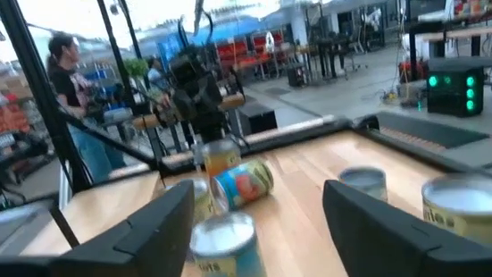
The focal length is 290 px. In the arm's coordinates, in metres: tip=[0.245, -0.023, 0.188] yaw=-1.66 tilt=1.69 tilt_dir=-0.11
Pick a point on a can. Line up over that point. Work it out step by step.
Can: at (224, 247)
Going straight down, the gripper lands: below the picture
Offset right in the picture: about -0.046 m
Offset up in the picture: about 0.127 m
Picture right, in the arm's axes = (cos(yaw), sin(yaw)) = (cos(-1.66), sin(-1.66)) = (-0.089, -0.996)
Picture up, in the arm's axes = (-sin(yaw), cos(yaw)) = (0.996, -0.089)
Move = offset right * picture right + offset up * picture up = -0.046 * (-0.089, -0.996) + 0.127 * (0.996, -0.089) = (0.131, 0.035) m
New position = tip + move = (0.245, -0.023) + (0.131, 0.035) = (0.376, 0.012) m
Distance to move = sqrt(0.131^2 + 0.035^2) = 0.136 m
Lined up before the move (within 0.02 m)? 0.136 >= 0.02, so no
